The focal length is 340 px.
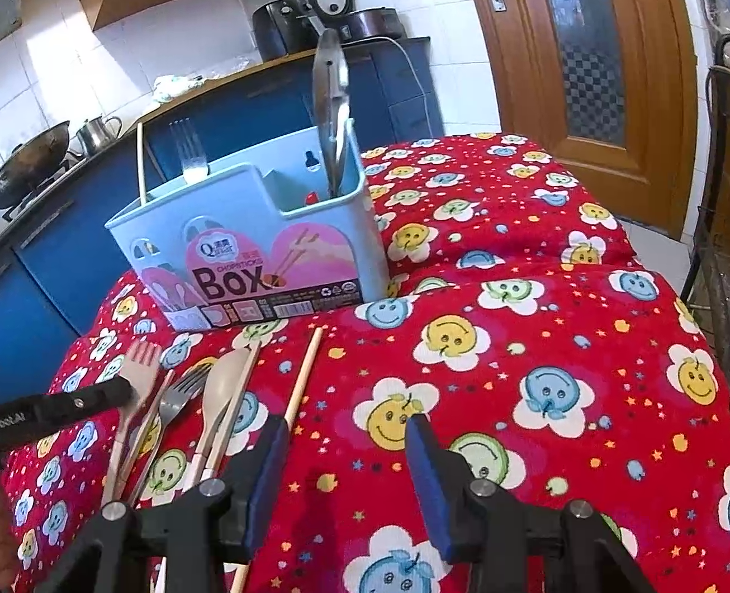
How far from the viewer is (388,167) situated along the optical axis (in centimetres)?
39.4

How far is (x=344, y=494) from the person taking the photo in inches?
4.90

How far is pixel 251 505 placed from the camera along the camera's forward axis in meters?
0.067

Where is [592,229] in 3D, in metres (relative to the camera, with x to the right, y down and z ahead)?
(0.178, -0.057, 0.224)

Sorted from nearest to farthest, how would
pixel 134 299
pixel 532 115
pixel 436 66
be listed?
1. pixel 134 299
2. pixel 532 115
3. pixel 436 66

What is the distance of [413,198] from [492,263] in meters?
0.105

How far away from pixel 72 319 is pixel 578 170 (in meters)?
1.740

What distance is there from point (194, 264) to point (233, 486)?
0.174 meters

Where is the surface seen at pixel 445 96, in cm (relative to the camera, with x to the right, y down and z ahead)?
(37.5, -92.6, 135.9)

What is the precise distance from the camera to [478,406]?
0.140 metres

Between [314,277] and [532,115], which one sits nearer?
[314,277]

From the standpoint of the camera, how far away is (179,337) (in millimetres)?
247

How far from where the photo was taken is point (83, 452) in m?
0.176

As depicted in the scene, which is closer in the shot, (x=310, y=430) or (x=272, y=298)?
(x=310, y=430)

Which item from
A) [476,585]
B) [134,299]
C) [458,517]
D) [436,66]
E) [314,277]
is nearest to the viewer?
[476,585]

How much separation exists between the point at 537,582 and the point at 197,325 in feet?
0.885

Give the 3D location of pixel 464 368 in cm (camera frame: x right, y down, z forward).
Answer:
(4.9, 3.4, 15.9)

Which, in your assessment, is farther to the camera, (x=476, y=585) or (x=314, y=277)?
(x=314, y=277)

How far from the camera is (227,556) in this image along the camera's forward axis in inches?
2.20

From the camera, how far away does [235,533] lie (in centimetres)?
5.9

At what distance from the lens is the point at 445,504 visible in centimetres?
7.0

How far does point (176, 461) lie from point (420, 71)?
61.77 inches

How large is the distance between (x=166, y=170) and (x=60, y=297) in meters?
0.375
